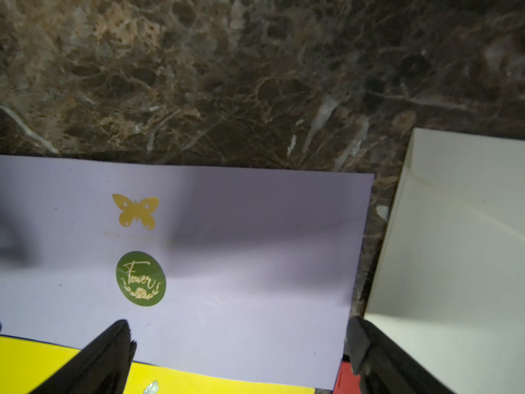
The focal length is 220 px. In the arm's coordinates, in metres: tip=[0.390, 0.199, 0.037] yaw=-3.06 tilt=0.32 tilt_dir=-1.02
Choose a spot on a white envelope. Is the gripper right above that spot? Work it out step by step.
White envelope: at (473, 238)
Where the gripper would land: (246, 297)
Offset right in the image: about 0.099 m
Offset up in the image: about 0.035 m
Image right, in the arm's axes = (cos(yaw), sin(yaw)) = (cos(-3.06), sin(-3.06)) = (-0.997, -0.082)
Image up, in the arm's axes = (-sin(yaw), cos(yaw)) = (0.082, -0.997)
Move = offset right * image right + offset up * image up = 0.099 * (-0.997, -0.082) + 0.035 * (0.082, -0.997) = (-0.096, -0.043) m
Goal = tip + move = (0.390, 0.199) + (-0.096, -0.043) = (0.294, 0.156) m
Distance to move = sqrt((-0.096)^2 + (-0.043)^2) = 0.105 m
Lined up (within 0.02 m)? 0.105 >= 0.02, so no
